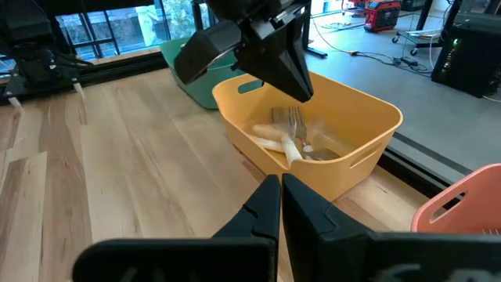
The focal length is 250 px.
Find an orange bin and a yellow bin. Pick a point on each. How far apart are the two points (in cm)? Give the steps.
Orange bin: pixel (470, 218), depth ≈ 21.5 cm
Yellow bin: pixel (362, 117), depth ≈ 30.5 cm
Gap across the image ≈ 10.9 cm
Depth gap = 30.5 - 21.5 = 9.0 cm
Distance = √(gap across the image² + depth gap²) = √(10.9² + 9.0²) = 14.1 cm
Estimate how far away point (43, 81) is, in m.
0.502
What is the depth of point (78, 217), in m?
0.269
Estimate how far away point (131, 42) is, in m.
3.126
